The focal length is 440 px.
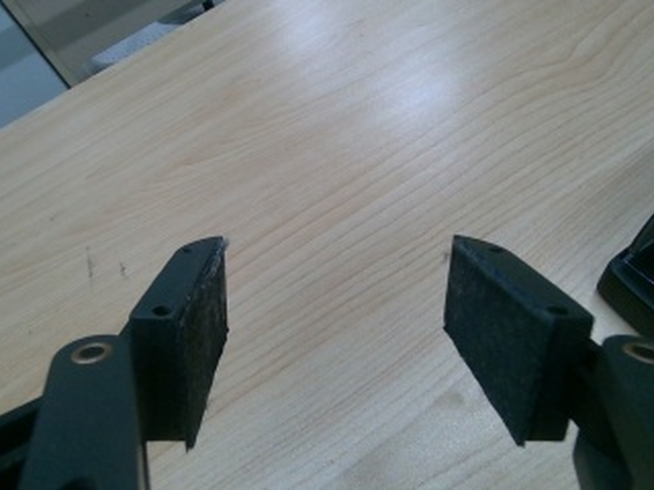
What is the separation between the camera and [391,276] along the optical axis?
0.206 m

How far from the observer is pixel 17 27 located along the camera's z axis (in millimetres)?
1063

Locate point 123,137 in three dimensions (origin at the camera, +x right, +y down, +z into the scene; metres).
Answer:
(-0.165, -0.087, 0.346)

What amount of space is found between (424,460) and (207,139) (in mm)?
248

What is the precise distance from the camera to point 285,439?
0.564 ft

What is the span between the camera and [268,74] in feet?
1.133

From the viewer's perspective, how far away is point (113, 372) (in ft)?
0.202

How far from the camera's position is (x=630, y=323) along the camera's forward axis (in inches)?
6.66

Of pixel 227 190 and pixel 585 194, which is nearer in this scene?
pixel 585 194

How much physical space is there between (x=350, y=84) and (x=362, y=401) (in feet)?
0.711

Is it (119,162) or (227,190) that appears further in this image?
(119,162)

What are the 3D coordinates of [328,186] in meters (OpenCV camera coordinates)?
(0.000, -0.033, 0.252)

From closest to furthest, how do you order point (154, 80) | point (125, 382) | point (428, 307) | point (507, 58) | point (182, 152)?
point (125, 382) < point (428, 307) < point (507, 58) < point (182, 152) < point (154, 80)

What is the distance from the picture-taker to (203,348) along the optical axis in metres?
0.085

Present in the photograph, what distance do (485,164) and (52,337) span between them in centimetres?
25.1

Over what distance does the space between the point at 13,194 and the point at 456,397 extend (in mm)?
362

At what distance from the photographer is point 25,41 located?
1.087 m

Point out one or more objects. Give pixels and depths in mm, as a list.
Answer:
- desk (368, 92): 296 mm
